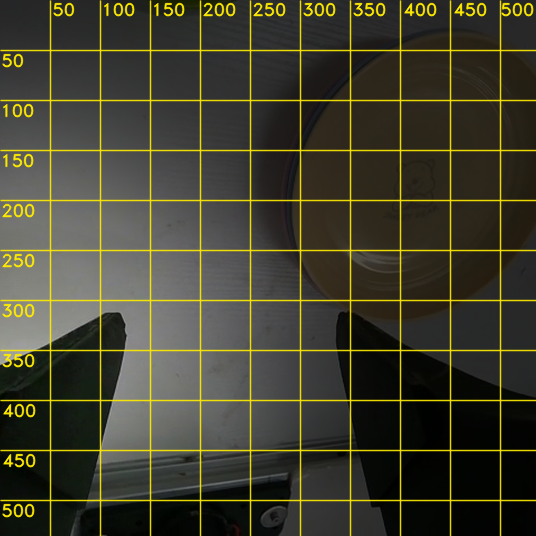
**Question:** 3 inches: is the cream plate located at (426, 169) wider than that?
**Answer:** Yes.

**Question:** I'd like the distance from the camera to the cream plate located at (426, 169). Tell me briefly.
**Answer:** Around 12.6 inches.

